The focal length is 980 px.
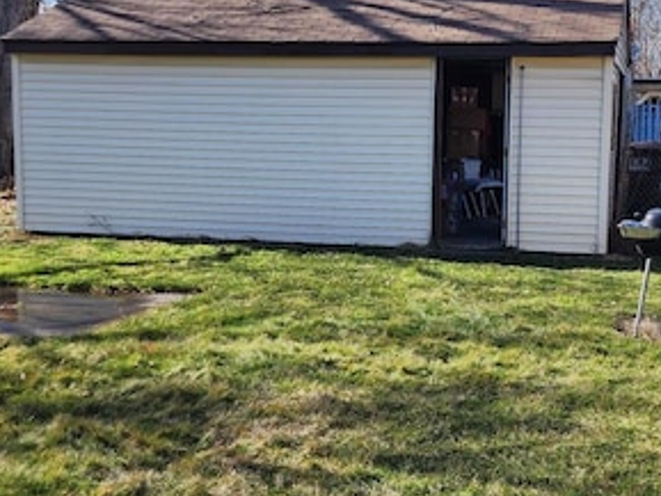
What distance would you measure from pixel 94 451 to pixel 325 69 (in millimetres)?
7497

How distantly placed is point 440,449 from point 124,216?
8.36 m

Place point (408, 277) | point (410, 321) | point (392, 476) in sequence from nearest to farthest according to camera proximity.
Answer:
point (392, 476) → point (410, 321) → point (408, 277)

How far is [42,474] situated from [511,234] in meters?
7.68

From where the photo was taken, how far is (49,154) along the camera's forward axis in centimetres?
1224

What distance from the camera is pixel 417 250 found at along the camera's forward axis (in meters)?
10.8

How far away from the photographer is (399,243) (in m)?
11.3

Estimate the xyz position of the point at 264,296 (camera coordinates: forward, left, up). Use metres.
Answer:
(7.92, 0.53, -0.39)

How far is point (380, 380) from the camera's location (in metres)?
5.52

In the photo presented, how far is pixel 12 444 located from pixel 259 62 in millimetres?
7575

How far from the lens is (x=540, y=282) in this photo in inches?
349

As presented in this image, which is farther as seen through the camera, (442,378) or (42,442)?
(442,378)

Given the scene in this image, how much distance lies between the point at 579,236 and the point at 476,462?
6959 mm

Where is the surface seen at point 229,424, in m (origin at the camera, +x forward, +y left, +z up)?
(4.79, 0.49, -0.86)

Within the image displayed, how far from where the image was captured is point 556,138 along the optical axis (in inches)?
417

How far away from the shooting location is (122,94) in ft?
39.3

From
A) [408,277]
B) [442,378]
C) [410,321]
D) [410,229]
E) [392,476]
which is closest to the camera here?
[392,476]

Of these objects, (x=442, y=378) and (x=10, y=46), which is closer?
(x=442, y=378)

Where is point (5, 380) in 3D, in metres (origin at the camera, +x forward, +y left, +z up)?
(5.52, 1.79, -0.73)

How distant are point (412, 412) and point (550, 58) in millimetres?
6489

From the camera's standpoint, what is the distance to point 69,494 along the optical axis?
12.9ft

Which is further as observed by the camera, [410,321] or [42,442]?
[410,321]

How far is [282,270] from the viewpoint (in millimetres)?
9192
